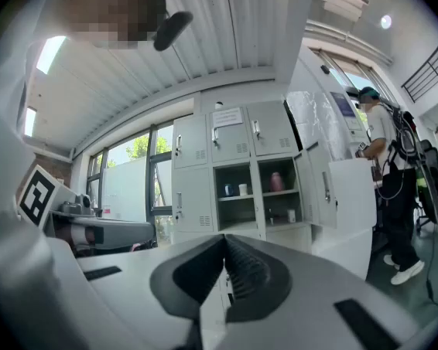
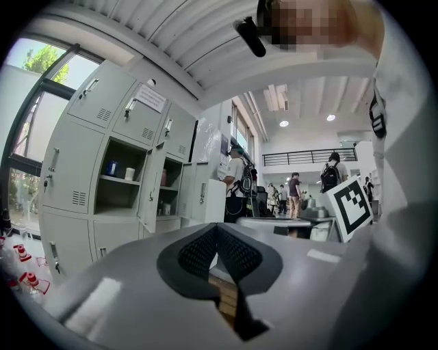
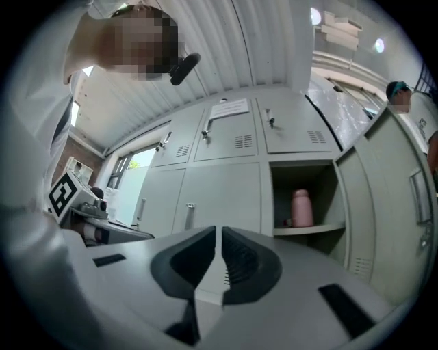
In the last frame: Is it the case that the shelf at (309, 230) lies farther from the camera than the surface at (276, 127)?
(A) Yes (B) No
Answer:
B
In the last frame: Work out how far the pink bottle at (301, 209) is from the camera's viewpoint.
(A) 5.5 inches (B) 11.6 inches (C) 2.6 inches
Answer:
B
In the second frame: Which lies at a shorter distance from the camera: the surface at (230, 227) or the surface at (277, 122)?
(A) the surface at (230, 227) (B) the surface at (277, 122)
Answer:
A
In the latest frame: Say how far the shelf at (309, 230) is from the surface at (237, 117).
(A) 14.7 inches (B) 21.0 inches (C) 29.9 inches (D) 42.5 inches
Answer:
B
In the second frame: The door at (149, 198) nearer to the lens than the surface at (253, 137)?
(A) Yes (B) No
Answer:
A
